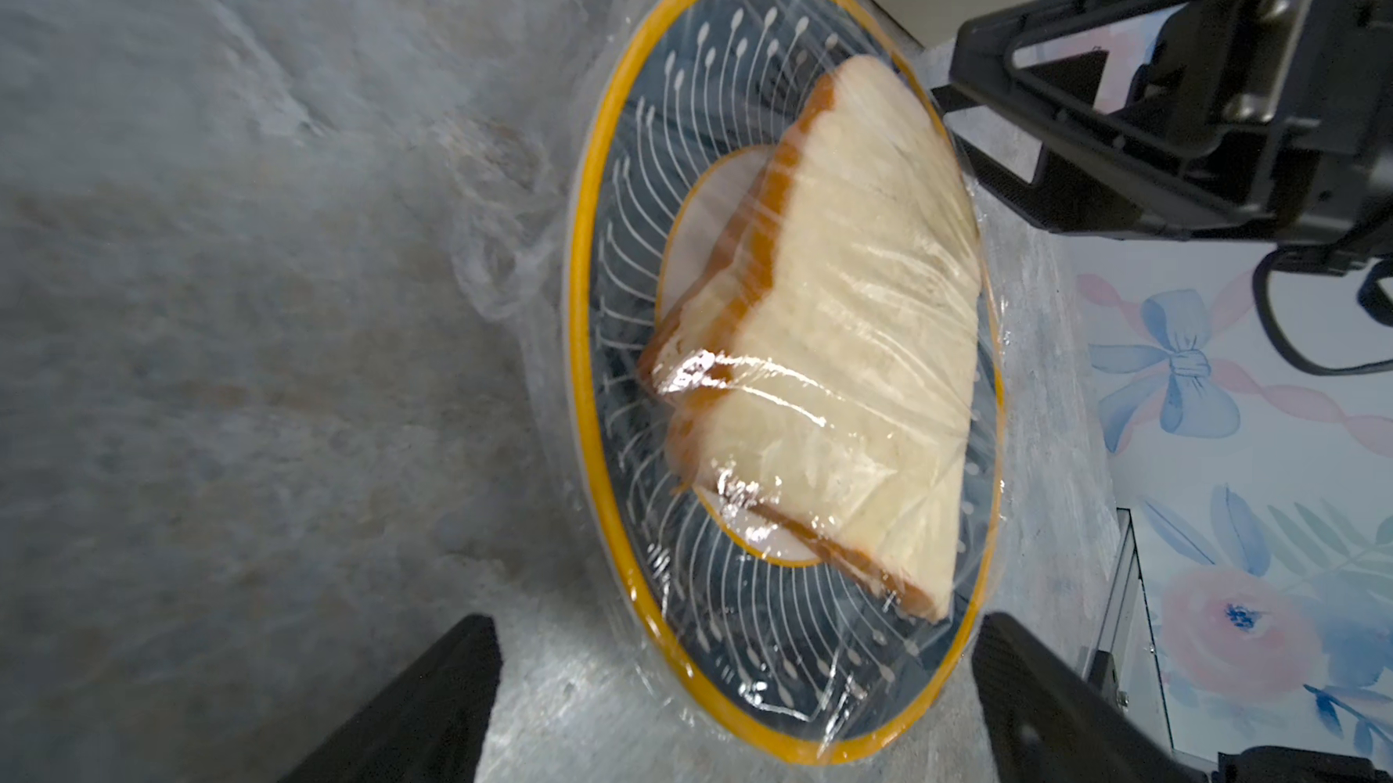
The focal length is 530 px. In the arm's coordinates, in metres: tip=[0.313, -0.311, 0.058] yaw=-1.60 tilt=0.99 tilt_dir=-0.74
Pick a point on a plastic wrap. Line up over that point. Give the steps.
Plastic wrap: at (764, 380)
Spot straight below the gripper: (678, 612)
Gap right in the image ~ 0.012 m
Gap up in the image ~ 0.044 m
Image right, in the arm's axes = (cos(yaw), sin(yaw)) = (cos(-1.60), sin(-1.60)) = (-0.029, -1.000)
Image up, in the arm's axes = (-sin(yaw), cos(yaw)) = (1.000, -0.029)
Move = gap right * image right + gap up * image up = 0.012 * (-0.029, -1.000) + 0.044 * (1.000, -0.029) = (0.044, -0.013) m
Goal = tip + move = (0.313, -0.311) + (0.044, -0.013) = (0.357, -0.324) m
Length of the move = sqrt(0.044**2 + (-0.013)**2) = 0.046 m
Lined up before moving (within 0.02 m)? 0.046 >= 0.02, so no
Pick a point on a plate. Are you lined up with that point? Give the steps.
Plate: at (811, 667)
Spot straight below the gripper: (678, 612)
Gap right in the image ~ 0.046 m
Gap up in the image ~ -0.021 m
Image right, in the arm's axes = (cos(yaw), sin(yaw)) = (cos(-1.60), sin(-1.60)) = (-0.029, -1.000)
Image up, in the arm's axes = (-sin(yaw), cos(yaw)) = (1.000, -0.029)
Move = gap right * image right + gap up * image up = 0.046 * (-0.029, -1.000) + (-0.021) * (1.000, -0.029) = (-0.022, -0.045) m
Goal = tip + move = (0.313, -0.311) + (-0.022, -0.045) = (0.291, -0.356) m
Length of the move = sqrt((-0.022)**2 + (-0.045)**2) = 0.050 m
Lined up (within 0.02 m)? 0.050 >= 0.02, so no
